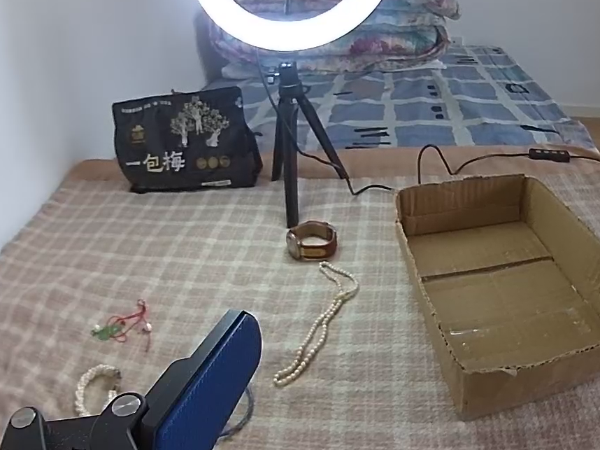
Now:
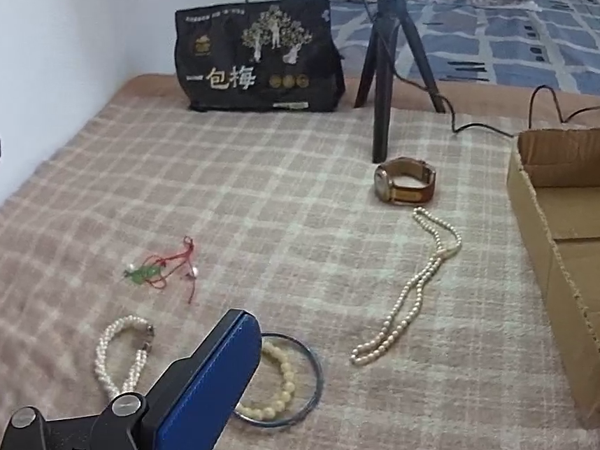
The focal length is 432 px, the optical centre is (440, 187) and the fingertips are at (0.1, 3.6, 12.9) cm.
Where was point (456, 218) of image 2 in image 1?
[354, 267]
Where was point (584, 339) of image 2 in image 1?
[447, 353]
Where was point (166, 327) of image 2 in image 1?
[130, 372]
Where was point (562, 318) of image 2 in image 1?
[436, 338]
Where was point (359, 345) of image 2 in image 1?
[280, 371]
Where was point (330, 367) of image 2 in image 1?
[258, 389]
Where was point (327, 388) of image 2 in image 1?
[257, 405]
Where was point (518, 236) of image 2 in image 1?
[406, 276]
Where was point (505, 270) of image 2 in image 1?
[395, 304]
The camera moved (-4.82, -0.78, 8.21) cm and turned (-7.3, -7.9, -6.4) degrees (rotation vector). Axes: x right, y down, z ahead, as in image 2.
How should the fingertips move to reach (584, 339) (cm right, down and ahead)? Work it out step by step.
Same point in image 1: (447, 353)
Lens distortion: too large to triangulate
Depth by eye ≈ 22.3 cm
Right of the camera ≈ 8.1 cm
Down from the camera ≈ 8.5 cm
Offset = (right, down, depth) - fingertips = (8.1, 8.5, 22.3) - (0.1, 3.6, 12.9) = (8.0, 4.9, 9.4) cm
Between the fingers? no
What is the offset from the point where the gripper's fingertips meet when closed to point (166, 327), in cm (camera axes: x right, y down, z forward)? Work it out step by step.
Same point in image 1: (130, 372)
Lens distortion: too large to triangulate
Depth by eye ≈ 26.6 cm
Right of the camera ≈ -20.8 cm
Down from the camera ≈ 10.6 cm
Offset = (right, down, depth) - fingertips = (-20.8, 10.6, 26.6) - (0.1, 3.6, 12.9) = (-20.9, 7.0, 13.7) cm
Between the fingers? no
